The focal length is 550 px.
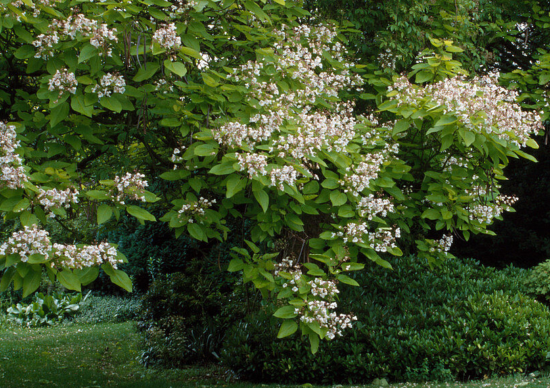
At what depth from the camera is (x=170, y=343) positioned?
25.3 ft

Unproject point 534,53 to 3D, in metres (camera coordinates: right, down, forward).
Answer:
(3.59, -1.94, 7.36)

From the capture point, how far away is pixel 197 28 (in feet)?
12.6

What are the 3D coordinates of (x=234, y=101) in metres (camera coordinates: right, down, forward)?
(-0.30, -0.69, 4.08)

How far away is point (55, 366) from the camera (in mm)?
7292

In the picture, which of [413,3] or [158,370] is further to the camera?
[158,370]

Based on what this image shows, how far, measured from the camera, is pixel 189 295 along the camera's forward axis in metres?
8.36

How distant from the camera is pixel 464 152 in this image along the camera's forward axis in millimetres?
4837

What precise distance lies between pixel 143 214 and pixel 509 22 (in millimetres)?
5578

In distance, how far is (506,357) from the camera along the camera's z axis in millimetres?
5462

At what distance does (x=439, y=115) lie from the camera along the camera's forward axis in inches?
174

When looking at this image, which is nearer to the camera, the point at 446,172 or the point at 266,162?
the point at 266,162

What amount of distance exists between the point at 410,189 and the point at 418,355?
66.8 inches

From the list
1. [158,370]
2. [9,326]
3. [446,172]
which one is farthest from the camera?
[9,326]

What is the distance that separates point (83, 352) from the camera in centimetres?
837

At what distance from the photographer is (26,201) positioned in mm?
3340

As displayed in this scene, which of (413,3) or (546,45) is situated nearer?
(413,3)

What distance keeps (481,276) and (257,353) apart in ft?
9.68

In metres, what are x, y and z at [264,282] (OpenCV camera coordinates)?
(-0.08, 0.67, 4.18)

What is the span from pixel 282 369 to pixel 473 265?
9.88ft

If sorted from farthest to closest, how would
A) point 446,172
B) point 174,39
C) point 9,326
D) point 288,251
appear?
1. point 9,326
2. point 288,251
3. point 446,172
4. point 174,39

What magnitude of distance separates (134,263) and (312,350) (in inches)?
372

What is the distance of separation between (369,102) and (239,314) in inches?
128
